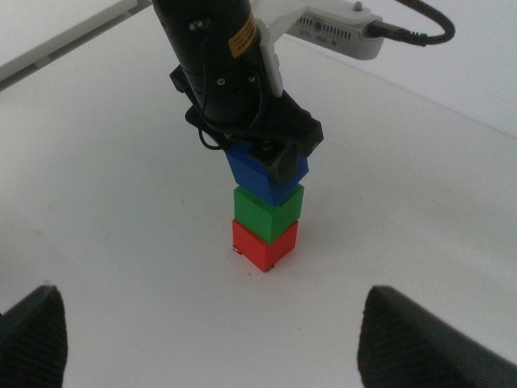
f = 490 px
What's the lateral misalignment of the green cube relative to the jaws? Answer in inches. Tell me briefly.
It's 2.7 inches to the right.

tcp to the green cube along the approach axis, how far
Answer in inches. Tell me briefly.
12.7 inches along the approach axis.

